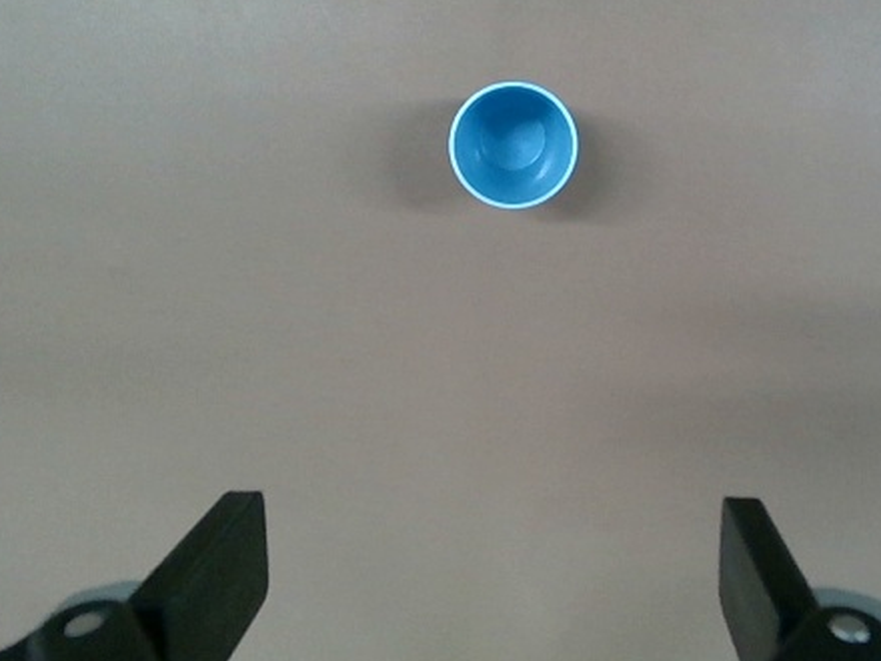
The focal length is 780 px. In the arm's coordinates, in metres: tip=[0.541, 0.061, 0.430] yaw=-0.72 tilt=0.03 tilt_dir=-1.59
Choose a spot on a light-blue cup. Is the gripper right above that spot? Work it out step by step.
Light-blue cup: pixel (513, 137)
Going straight down, the gripper lands at: (521, 231)
Offset right in the image ≈ -0.005 m
Offset up in the image ≈ 0.072 m
Image right, in the arm's axes = (cos(yaw), sin(yaw)) = (cos(-0.72), sin(-0.72)) = (0.752, -0.659)
Image up, in the arm's axes = (-sin(yaw), cos(yaw)) = (0.659, 0.752)
Move = offset right × image right + offset up × image up = -0.005 × (0.752, -0.659) + 0.072 × (0.659, 0.752) = (0.044, 0.057) m
Target = tip + move = (0.541, 0.061) + (0.044, 0.057) = (0.585, 0.118) m
Distance to move = √(0.044² + 0.057²) = 0.072 m
Lined up (within 0.02 m)? 0.072 ≥ 0.02, so no
